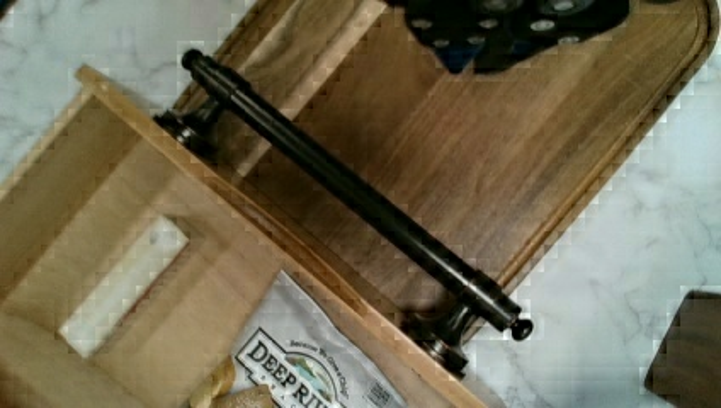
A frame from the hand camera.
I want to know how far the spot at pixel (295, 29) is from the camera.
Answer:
0.437 m
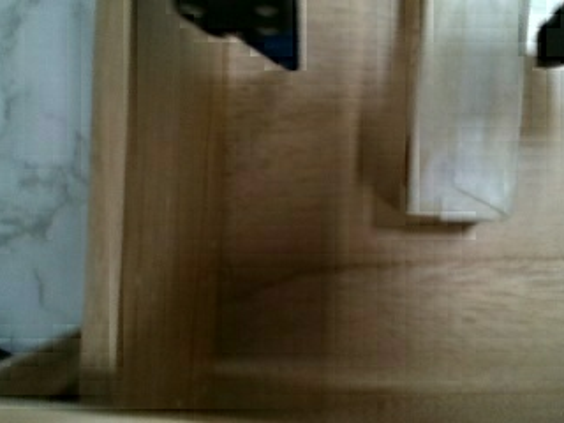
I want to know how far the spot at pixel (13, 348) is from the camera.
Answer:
0.247 m
